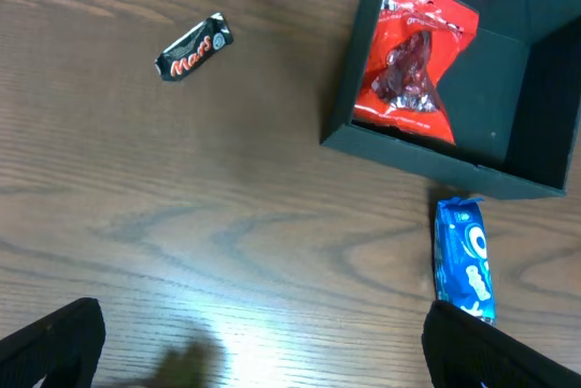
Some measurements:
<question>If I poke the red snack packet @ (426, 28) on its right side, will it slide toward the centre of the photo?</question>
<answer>yes</answer>
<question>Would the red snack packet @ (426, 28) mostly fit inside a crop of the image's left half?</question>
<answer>no</answer>
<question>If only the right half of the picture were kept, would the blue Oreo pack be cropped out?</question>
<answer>no</answer>
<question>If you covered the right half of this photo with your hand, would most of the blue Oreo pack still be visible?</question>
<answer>no</answer>
